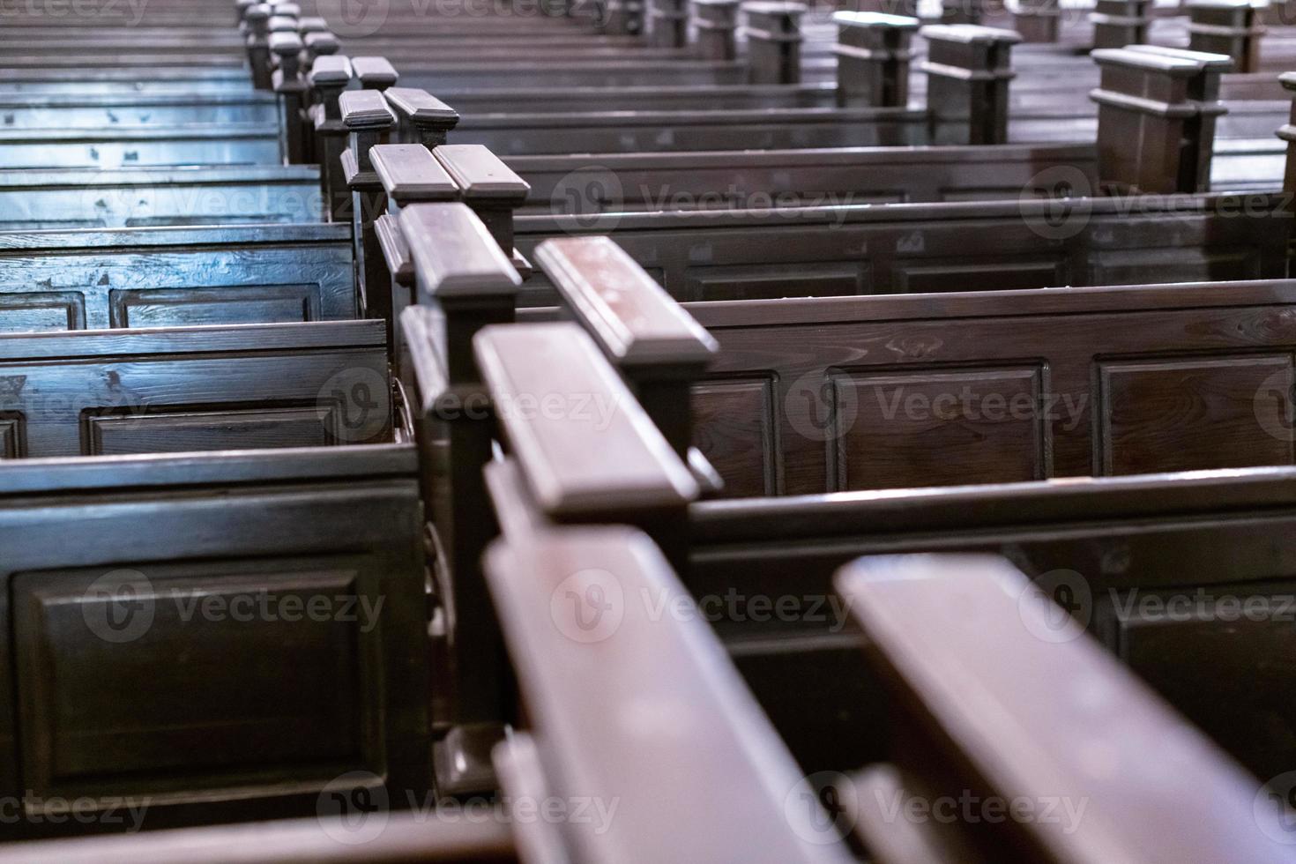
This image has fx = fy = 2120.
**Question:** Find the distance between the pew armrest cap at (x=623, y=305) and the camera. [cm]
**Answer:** 279.7 cm

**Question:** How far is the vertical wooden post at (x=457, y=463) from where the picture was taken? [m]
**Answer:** 3.002 m

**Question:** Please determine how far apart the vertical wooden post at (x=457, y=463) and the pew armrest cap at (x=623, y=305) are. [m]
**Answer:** 0.380 m

